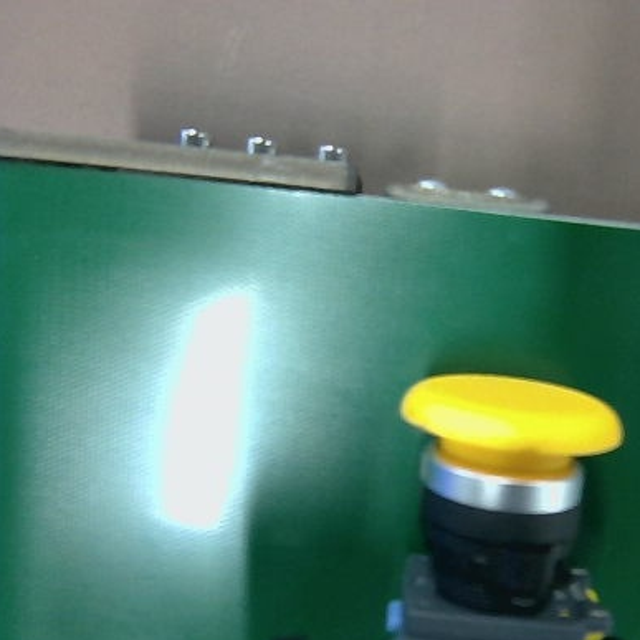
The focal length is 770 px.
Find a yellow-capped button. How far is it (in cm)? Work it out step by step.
Pixel: (503, 425)
Edge pixels: (401, 413), (620, 440)
Apparent span = √((620 - 401)² + (440 - 413)²) = 221 px
Real span ≈ 4.2 cm
Distance from the camera = focal length × real span / apparent span = 770 × 4.2 / 221 = 14.6 cm
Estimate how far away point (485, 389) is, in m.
0.151
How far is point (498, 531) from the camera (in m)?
0.140
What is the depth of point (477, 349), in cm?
15.8
